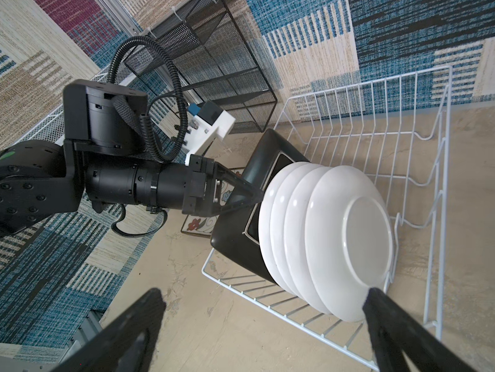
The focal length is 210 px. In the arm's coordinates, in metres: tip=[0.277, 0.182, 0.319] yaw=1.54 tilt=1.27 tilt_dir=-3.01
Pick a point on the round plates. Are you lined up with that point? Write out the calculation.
Round plates: pixel (350, 245)
Where the gripper would land if it went straight down: (364, 364)
Error right in the image ~ 0.034 m, ignoring height (the point only appears left of the landing spot because of the viewpoint)
Error up in the image ~ 0.094 m
Image right, in the arm's axes = (cos(yaw), sin(yaw)) = (cos(1.54), sin(1.54)) = (0.031, 1.000)
Image up, in the arm's axes = (-sin(yaw), cos(yaw)) = (-1.000, 0.031)
Move = error right * image right + error up * image up = 0.034 * (0.031, 1.000) + 0.094 * (-1.000, 0.031) = (-0.093, 0.037) m
New position = tip + move = (0.277, 0.182) + (-0.093, 0.037) = (0.184, 0.219) m
Distance to move = sqrt((-0.093)**2 + 0.037**2) = 0.100 m
Lined up (within 0.02 m)? 0.100 >= 0.02, so no
